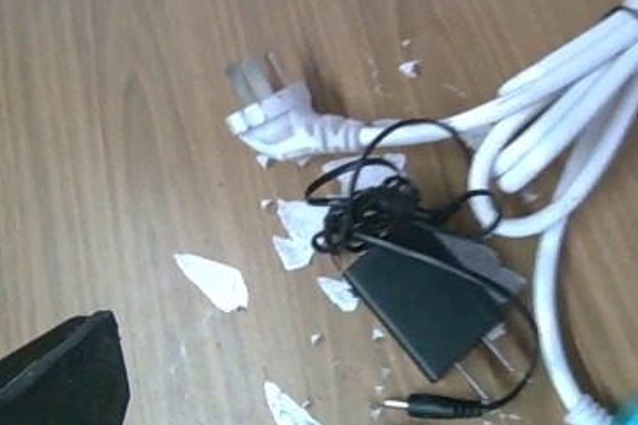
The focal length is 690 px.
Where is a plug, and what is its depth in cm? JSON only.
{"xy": [279, 122], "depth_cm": 27.4}
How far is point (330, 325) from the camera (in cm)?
26.4
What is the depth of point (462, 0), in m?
0.298
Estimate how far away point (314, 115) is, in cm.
27.6
